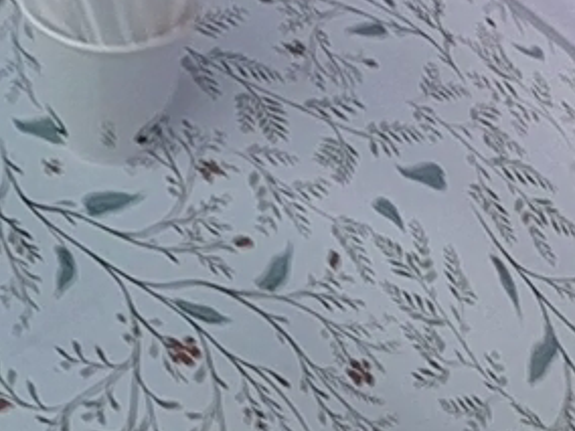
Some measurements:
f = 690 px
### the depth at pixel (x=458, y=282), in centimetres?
38.5 cm

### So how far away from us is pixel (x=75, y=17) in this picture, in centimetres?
28.1 cm

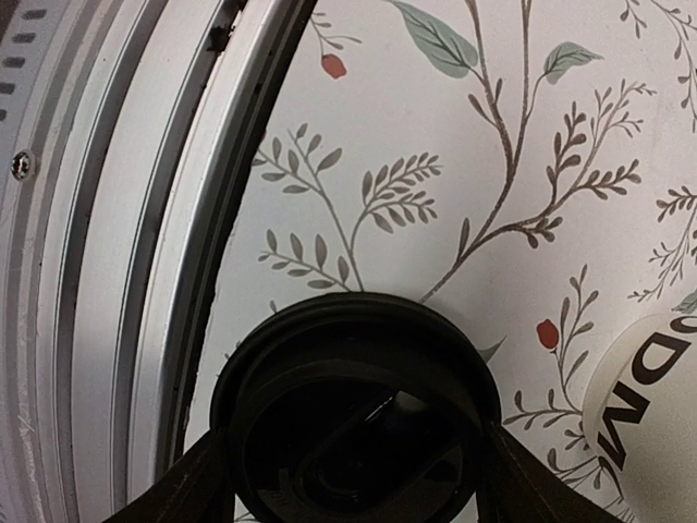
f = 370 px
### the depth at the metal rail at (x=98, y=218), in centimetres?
10.1 cm

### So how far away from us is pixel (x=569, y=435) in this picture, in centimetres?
10.8 cm

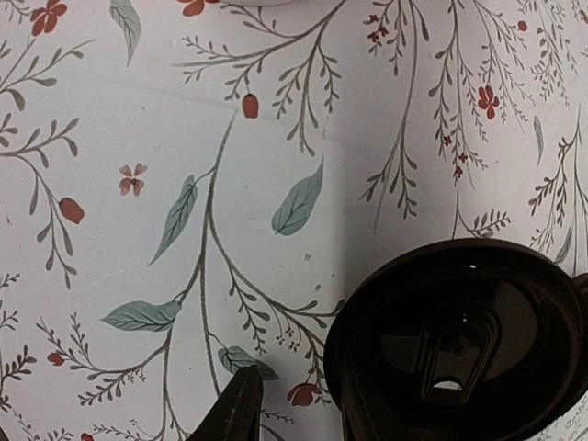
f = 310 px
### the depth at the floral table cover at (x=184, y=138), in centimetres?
9.3 cm

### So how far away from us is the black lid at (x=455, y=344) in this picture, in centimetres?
8.6 cm

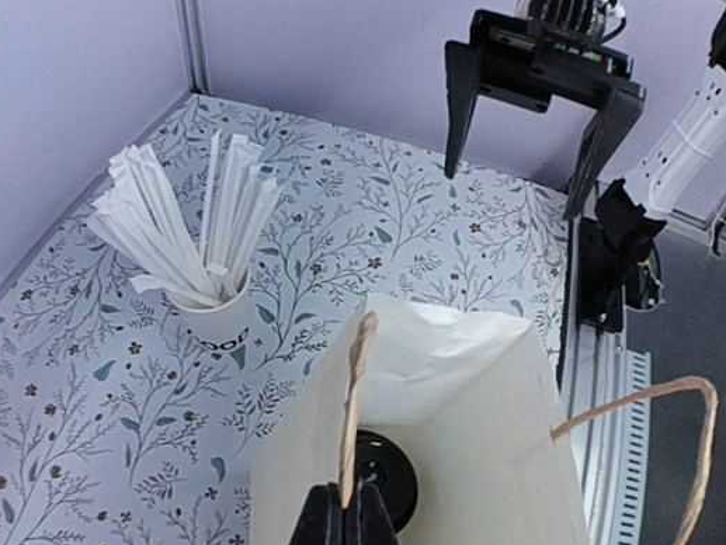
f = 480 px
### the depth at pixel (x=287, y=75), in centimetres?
81.2 cm

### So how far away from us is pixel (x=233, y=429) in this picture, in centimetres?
46.4 cm

